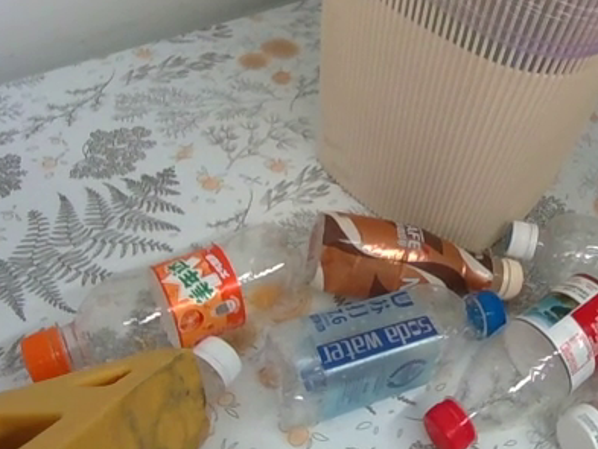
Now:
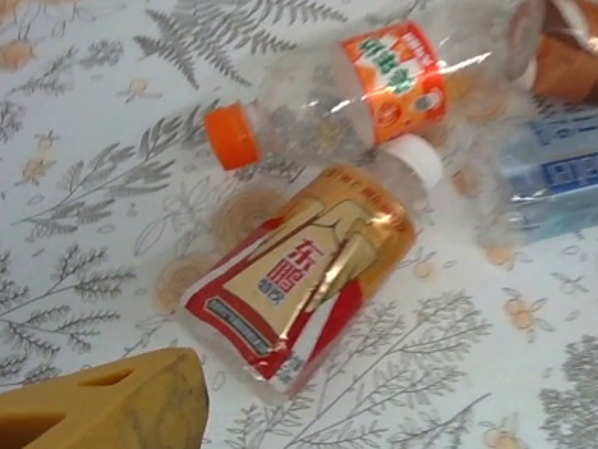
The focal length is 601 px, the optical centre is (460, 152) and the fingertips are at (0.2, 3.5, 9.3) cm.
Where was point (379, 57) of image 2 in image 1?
[183, 274]
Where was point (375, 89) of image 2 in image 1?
[178, 301]
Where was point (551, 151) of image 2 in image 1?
[327, 335]
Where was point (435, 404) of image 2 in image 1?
out of view
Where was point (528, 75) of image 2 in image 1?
[318, 278]
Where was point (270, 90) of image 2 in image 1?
[87, 312]
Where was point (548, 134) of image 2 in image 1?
[325, 322]
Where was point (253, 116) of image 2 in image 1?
[68, 335]
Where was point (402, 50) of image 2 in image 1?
[204, 268]
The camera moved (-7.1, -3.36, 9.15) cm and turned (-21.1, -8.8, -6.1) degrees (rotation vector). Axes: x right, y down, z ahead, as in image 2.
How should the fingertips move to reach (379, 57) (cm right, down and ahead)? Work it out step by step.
In image 1: (183, 274)
Lens distortion: small
With the camera's turn undone = (183, 274) rotated by (21.1, 8.8, 6.1) degrees = (289, 26)
Parallax in x = 289 - 379 = -90 px
Pixels from centre = 289 - 460 = -171 px
Depth = (focal length * move right - pixels from centre * move ahead) / parallax = (601 * (-7.1) - (-171) * 9.15) / (-90) = (-4267.1 - (-1564.65)) / (-90) = -2702.45 / (-90) = 30.0 cm
Right of the camera = (x - centre x) * depth / focal length = (379 - 460) * 30.0 / 601 = -4.0 cm
Down from the camera = (y - centre y) * depth / focal length = (57 - 152) * 30.0 / 601 = -4.7 cm
Offset = (right, down, depth) - fingertips = (-4.0, -4.7, 30.0) - (0.2, 3.5, 9.3) = (-4.2, -8.2, 20.7) cm
Would closing now pinch that exact spot? no
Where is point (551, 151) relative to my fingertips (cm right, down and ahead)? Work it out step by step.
In image 1: (327, 335)
Lens distortion: small
With the camera's turn undone = (327, 335) rotated by (21.1, 8.8, 6.1) degrees = (419, 97)
Parallax in x = 419 - 551 = -132 px
Pixels from centre = 419 - 460 = -41 px
Depth = (focal length * move right - pixels from centre * move ahead) / parallax = (601 * (-7.1) - (-41) * 9.15) / (-132) = (-4267.1 - (-375.15)) / (-132) = -3891.95 / (-132) = 29.5 cm
Right of the camera = (x - centre x) * depth / focal length = (551 - 460) * 29.5 / 601 = 4.5 cm
Down from the camera = (y - centre y) * depth / focal length = (151 - 152) * 29.5 / 601 = 0.0 cm
Offset = (right, down, depth) - fingertips = (4.5, 0.0, 29.5) - (0.2, 3.5, 9.3) = (4.3, -3.5, 20.2) cm
Would closing now pinch that exact spot? no
